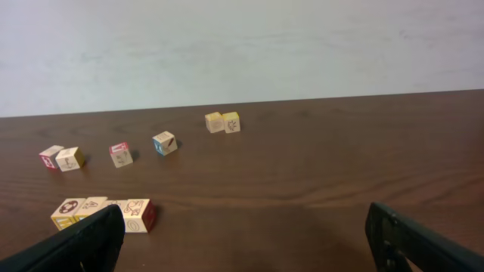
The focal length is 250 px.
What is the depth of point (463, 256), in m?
0.061
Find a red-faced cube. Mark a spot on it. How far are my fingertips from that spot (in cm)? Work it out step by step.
Where the fingertips would meet: pixel (239, 225), depth ≈ 9.5 cm
Red-faced cube: pixel (49, 153), depth ≈ 43.1 cm
Forward = object depth - fingertip depth = 43.1 - 9.5 = 33.6 cm
Right of the fingertips ≈ -33.7 cm
Down from the fingertips ≈ -0.2 cm
Distance = sqrt(forward^2 + right^2 + down^2) = sqrt(33.6^2 + (-33.7)^2 + (-0.2)^2) = 47.6 cm
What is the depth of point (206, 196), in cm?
34.7
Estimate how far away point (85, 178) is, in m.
0.407
